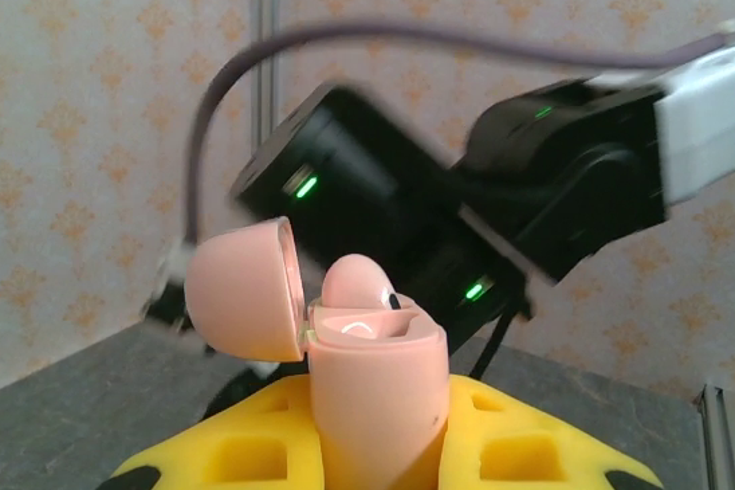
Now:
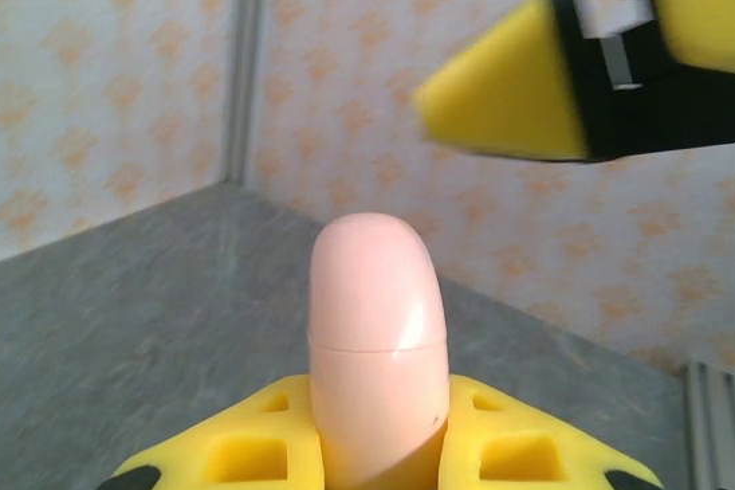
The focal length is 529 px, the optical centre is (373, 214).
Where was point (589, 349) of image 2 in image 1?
[605, 385]
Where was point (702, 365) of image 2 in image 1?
[718, 390]
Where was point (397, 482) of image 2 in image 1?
moved
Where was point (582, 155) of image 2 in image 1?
moved
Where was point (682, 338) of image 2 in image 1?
[694, 366]
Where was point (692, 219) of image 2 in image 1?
[679, 252]
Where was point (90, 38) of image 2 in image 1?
[136, 158]
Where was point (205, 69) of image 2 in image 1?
[232, 170]
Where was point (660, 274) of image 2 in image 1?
[661, 306]
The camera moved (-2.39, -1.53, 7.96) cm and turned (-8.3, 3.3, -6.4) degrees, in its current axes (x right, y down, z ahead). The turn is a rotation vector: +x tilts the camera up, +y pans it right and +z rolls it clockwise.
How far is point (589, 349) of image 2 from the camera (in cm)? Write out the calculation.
Same point in image 1: (605, 385)
Lens distortion: small
With the camera's turn undone = (605, 385) rotated by (8.3, -3.3, 6.4) degrees = (547, 322)
Parallax in x = 547 − 589 = -42 px
Pixels from centre = 547 − 373 = 174 px
Depth = (focal length × move right − pixels from centre × move ahead) ÷ parallax = (529 × (-2.39) − 174 × 7.96) ÷ (-42) = (-1264.31 − 1385.04) ÷ (-42) = -2649.35 ÷ (-42) = 63.1 cm
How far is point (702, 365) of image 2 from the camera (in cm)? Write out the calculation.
Same point in image 1: (718, 390)
Lens distortion: small
With the camera's turn undone = (718, 390) rotated by (8.3, -3.3, 6.4) degrees = (648, 337)
Parallax in x = 648 − 702 = -54 px
Pixels from centre = 648 − 373 = 275 px
Depth = (focal length × move right − pixels from centre × move ahead) ÷ parallax = (529 × (-2.39) − 275 × 7.96) ÷ (-54) = (-1264.31 − 2189) ÷ (-54) = -3453.31 ÷ (-54) = 64.0 cm
